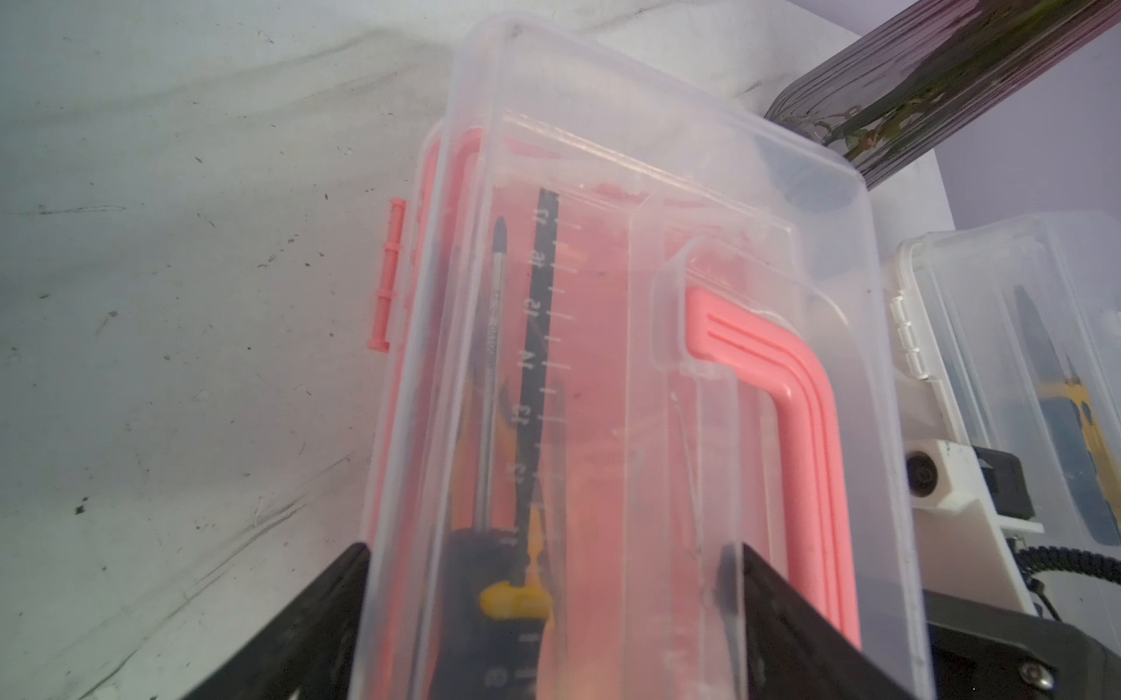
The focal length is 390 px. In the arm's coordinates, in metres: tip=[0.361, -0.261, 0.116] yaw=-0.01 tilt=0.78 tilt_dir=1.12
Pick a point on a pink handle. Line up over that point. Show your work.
Pink handle: at (741, 333)
Going straight down, the gripper lands at: (470, 505)
Gap right in the picture ≈ 0.057 m
Gap up in the picture ≈ 0.057 m
Picture right, in the arm's axes = (cos(yaw), sin(yaw)) = (cos(-0.01), sin(-0.01)) = (1.000, -0.010)
Picture up, in the arm's axes = (-sin(yaw), cos(yaw)) = (0.010, 1.000)
Move = gap right × picture right + gap up × picture up = 0.057 × (1.000, -0.010) + 0.057 × (0.010, 1.000) = (0.058, 0.056) m
Target = tip + move = (0.361, -0.261) + (0.058, 0.056) = (0.419, -0.205) m
Distance to move = √(0.058² + 0.056²) = 0.081 m
Already lined up (within 0.02 m)? 0.081 ≥ 0.02, so no
